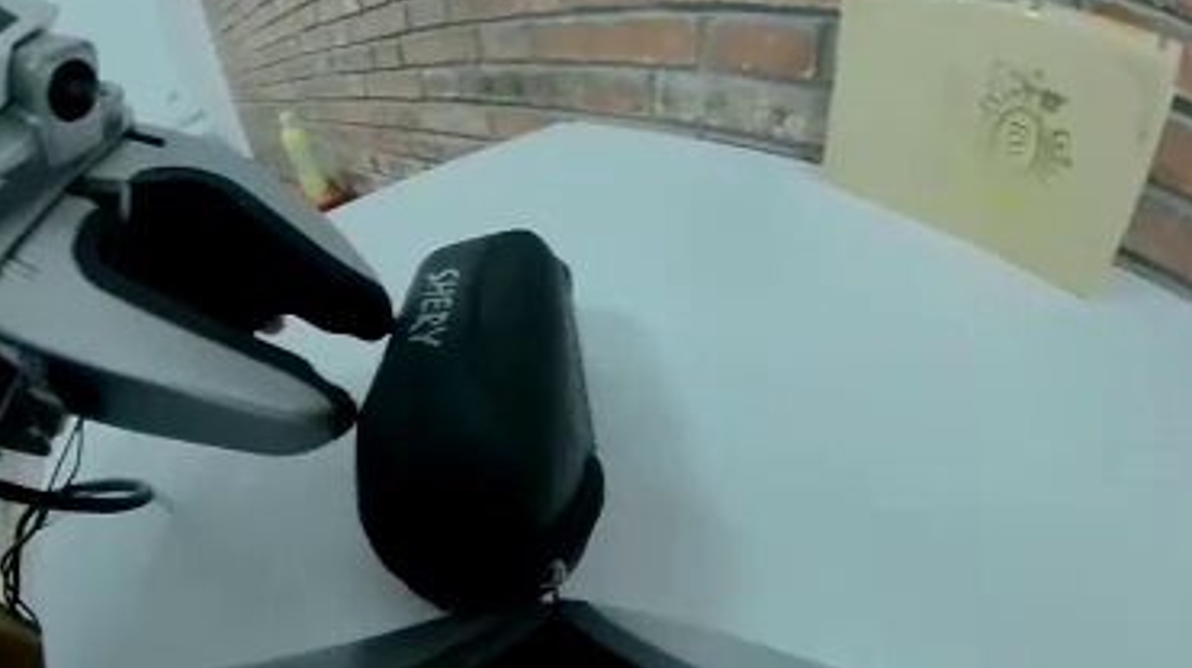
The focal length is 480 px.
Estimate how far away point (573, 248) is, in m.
0.324
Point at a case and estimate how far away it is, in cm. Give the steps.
Location: (477, 412)
Opposite edges: (356, 445), (588, 407)
Span in the image = √((588 - 356)² + (445 - 407)²) = 235 px
True span ≈ 6.5 cm
Depth = focal length · true span / span in the image = 480 · 6.5 / 235 = 13.3 cm
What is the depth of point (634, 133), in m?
0.510
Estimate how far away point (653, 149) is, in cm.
46.5
